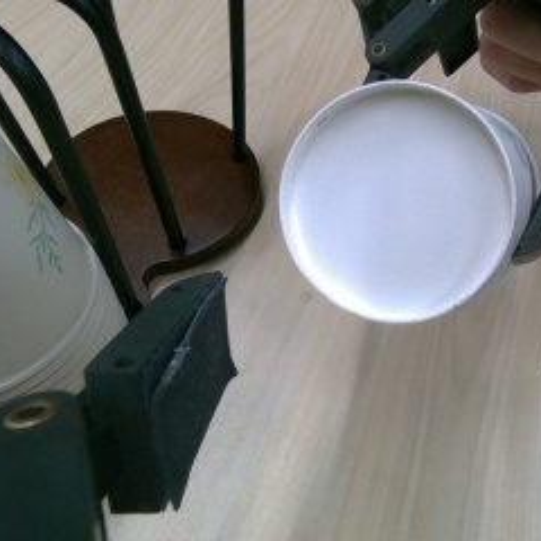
Planning a pinch grasp on the paper cup seen at (x=409, y=174): how wide is it?
about 5.4 centimetres
depth from camera for the paper cup seen at (x=409, y=174)
about 10.8 centimetres
